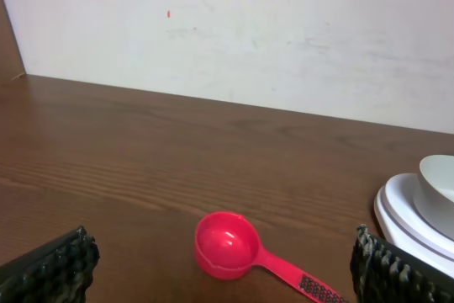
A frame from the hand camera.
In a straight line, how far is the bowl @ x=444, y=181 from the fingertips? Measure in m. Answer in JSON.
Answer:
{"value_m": 0.36}
